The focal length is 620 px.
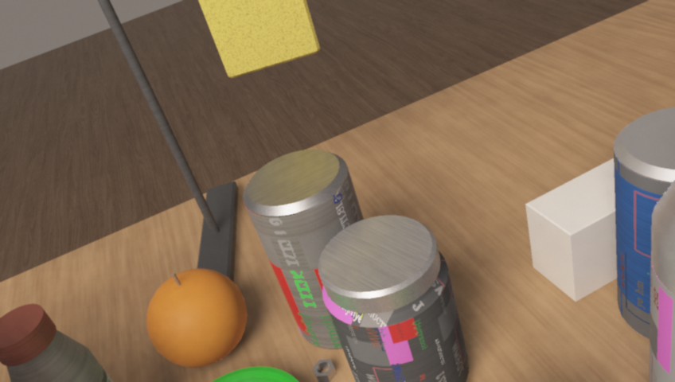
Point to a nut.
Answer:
(323, 366)

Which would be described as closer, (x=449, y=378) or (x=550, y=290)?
(x=449, y=378)

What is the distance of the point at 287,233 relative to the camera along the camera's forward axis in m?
0.355

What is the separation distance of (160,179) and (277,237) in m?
1.961

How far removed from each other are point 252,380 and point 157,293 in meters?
0.091

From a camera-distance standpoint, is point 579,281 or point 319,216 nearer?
point 319,216

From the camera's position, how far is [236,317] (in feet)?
1.359

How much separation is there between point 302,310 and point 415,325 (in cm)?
10.5

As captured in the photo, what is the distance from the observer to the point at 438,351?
0.329 m

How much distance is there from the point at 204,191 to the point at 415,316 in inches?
71.82

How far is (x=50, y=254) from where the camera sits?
200.4 cm

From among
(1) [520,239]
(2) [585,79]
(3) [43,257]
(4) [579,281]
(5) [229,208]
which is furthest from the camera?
(3) [43,257]

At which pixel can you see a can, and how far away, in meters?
(301,228), 0.352 meters

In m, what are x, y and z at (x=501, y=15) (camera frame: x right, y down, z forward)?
(0.689, -0.739, 2.608)

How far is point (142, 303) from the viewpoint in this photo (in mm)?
512

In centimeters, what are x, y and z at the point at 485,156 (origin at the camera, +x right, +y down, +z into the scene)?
(13.2, -3.1, 55.2)

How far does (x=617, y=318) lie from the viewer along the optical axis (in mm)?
375

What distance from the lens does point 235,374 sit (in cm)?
38.9

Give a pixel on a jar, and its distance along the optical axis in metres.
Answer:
(393,302), 0.304 metres

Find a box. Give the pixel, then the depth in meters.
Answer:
(576, 232), 0.364 meters

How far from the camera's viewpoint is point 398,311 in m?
0.309
